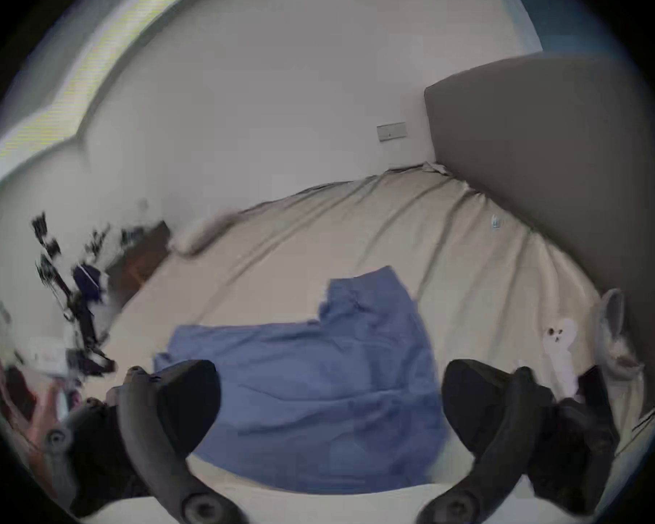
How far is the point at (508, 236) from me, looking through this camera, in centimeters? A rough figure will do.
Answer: 42
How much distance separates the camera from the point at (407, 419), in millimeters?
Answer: 220
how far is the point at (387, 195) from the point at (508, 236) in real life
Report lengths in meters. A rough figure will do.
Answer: 0.58
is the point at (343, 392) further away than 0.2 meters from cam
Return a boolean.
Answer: true
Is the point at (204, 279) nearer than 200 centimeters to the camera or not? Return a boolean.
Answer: true
